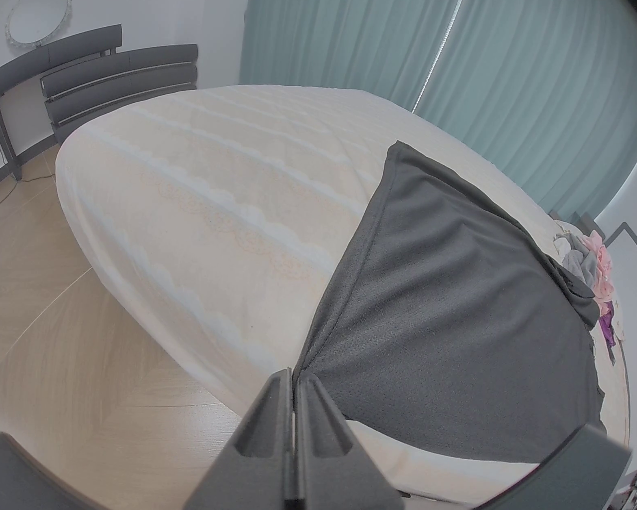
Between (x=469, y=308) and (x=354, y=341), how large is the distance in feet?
0.34

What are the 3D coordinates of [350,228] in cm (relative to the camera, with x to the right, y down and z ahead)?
(2.6, -2.2, 17.2)

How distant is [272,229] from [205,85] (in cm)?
221.1

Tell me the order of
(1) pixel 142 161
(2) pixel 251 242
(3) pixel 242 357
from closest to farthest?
(3) pixel 242 357 → (2) pixel 251 242 → (1) pixel 142 161

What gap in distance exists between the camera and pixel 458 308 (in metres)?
0.14

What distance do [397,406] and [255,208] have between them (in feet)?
0.52

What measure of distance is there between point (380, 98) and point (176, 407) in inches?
63.22

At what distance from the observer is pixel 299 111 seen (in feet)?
1.20

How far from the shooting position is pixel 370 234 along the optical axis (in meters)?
0.17

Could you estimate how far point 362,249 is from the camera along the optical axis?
152 millimetres

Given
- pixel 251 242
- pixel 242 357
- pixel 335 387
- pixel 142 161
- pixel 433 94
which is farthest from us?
pixel 433 94

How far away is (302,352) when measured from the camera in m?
0.10

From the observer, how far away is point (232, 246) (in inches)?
5.11

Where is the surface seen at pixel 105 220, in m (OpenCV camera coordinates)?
(-0.191, -0.036, 0.133)

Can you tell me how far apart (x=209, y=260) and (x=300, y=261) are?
0.06 meters

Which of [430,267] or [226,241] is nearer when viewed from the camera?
[226,241]

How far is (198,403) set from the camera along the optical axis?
353 millimetres

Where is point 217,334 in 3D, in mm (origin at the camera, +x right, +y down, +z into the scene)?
(-61, 48, 114)

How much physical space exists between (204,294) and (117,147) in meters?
0.22

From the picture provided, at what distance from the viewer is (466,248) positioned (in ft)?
0.62

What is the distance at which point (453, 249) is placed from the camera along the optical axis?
183 millimetres

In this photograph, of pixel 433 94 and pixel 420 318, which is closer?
pixel 420 318

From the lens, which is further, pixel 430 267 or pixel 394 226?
pixel 394 226
